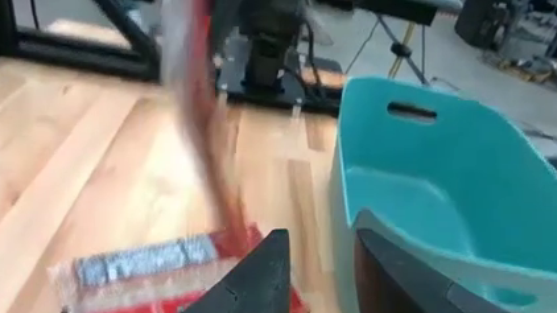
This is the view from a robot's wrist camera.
### Which has the lower depth value, the basket @ <462, 217> or pixel <531, 27>?
1: the basket @ <462, 217>
2: pixel <531, 27>
1

### Which has the lower depth value, pixel <276, 223> or pixel <164, 138>?
1: pixel <164, 138>
2: pixel <276, 223>
2

### Which has the lower depth value, pixel <548, 301> or pixel <458, 237>?
1: pixel <548, 301>
2: pixel <458, 237>
1

### Which has the lower depth value, pixel <57, 308> or pixel <268, 267>?
1: pixel <268, 267>
2: pixel <57, 308>
1

### Please give distance of the basket @ <462, 217> from pixel <276, 223>.
1: 21.8 centimetres
2: 12.9 centimetres
3: 7.6 centimetres
4: 37.1 centimetres
1

### If you stretched a string from pixel <458, 237> straight to pixel <548, 301>, how long would it be?
1: 33.7 centimetres
2: 64.0 centimetres
3: 17.8 centimetres
4: 121.3 centimetres
3

### Not the pixel distance, the real one: how far is pixel <164, 138> from pixel <268, 267>?
1: 44.8 centimetres
2: 29.1 centimetres
1

### What's the distance between pixel <57, 308> and pixel <531, 27>?
1: 823.1 centimetres
2: 541.1 centimetres
2

